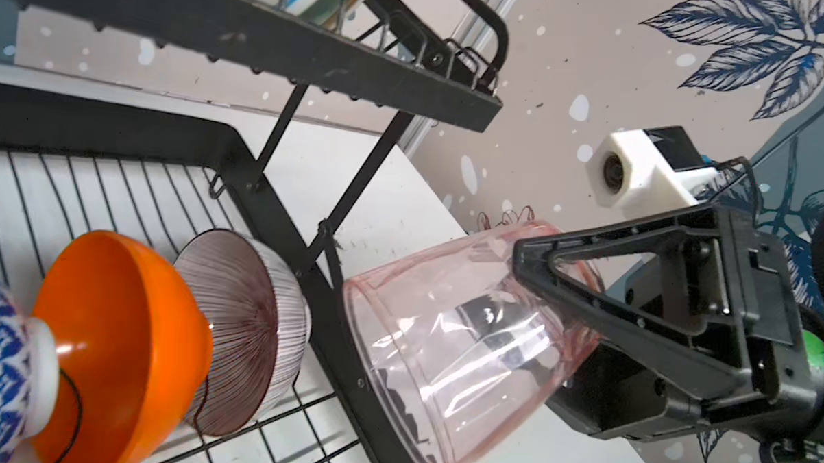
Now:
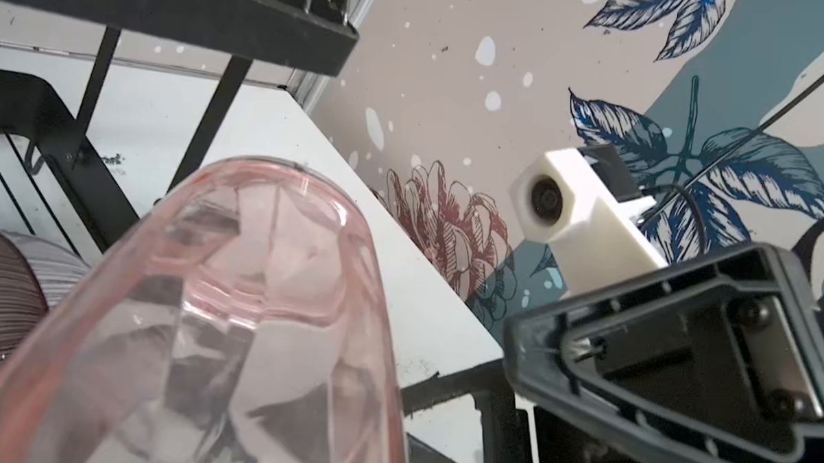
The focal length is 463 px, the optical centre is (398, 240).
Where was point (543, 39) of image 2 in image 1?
[637, 98]
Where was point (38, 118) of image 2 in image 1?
[224, 156]
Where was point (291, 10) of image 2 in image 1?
[461, 86]
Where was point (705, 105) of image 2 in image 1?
[804, 163]
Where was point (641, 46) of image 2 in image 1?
[736, 106]
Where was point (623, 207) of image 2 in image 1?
moved
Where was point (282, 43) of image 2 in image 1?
[456, 110]
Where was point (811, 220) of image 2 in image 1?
out of view
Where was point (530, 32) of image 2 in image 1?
[623, 91]
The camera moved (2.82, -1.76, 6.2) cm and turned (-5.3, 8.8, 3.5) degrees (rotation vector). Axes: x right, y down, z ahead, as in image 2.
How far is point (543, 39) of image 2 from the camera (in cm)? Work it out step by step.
Match in image 1: (637, 98)
Lens distortion: small, but non-square pixels can throw off triangulation
Depth ≈ 57.2 cm
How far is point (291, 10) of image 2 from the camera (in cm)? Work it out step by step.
Match in image 1: (461, 86)
Lens distortion: small, but non-square pixels can throw off triangulation
Depth ≈ 14.7 cm
